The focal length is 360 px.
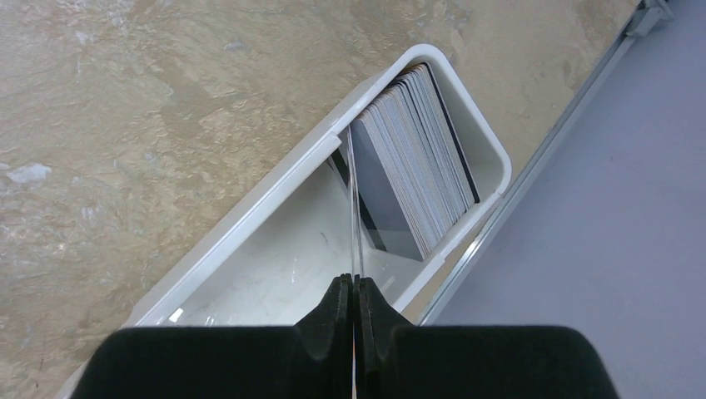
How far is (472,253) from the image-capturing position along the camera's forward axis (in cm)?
30.6

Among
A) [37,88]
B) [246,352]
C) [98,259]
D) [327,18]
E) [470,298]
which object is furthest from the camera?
[470,298]

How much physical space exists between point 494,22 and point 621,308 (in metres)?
0.22

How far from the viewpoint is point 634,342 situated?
0.22 metres

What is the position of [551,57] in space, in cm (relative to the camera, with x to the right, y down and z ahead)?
(15.6, -11.9, 29.1)

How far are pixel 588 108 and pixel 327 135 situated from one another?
0.995 ft

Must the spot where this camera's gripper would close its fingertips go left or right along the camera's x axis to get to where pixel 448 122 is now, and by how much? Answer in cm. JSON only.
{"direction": "right", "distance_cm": 5.0}

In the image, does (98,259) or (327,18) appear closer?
(98,259)

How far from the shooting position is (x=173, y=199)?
0.20 m

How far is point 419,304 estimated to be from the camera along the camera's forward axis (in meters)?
0.28

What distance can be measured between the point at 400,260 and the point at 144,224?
0.475 ft

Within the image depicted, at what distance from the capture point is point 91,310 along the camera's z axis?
0.19m

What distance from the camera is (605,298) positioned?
0.813 feet

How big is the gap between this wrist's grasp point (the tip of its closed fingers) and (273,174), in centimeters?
7.3

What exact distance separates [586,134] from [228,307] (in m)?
0.34

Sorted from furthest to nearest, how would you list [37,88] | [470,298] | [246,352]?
1. [470,298]
2. [37,88]
3. [246,352]

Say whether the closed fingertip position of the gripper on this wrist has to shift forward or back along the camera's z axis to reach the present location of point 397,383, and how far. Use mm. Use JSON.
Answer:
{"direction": "back", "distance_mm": 115}

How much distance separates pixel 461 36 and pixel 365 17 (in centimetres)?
7.5

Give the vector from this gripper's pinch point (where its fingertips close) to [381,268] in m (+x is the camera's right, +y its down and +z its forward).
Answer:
(0.016, 0.004, 0.076)

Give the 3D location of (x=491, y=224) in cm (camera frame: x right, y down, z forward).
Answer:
(11.1, 1.7, 30.4)

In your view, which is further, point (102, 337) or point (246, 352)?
point (102, 337)

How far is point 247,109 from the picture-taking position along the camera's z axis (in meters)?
0.21

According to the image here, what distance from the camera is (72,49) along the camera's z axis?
170 millimetres

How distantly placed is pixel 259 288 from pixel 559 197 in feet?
0.88

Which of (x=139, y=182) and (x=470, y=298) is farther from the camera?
(x=470, y=298)

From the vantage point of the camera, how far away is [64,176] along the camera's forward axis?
0.18 m

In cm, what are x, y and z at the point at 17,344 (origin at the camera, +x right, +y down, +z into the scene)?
(-17.4, 7.2, 18.2)
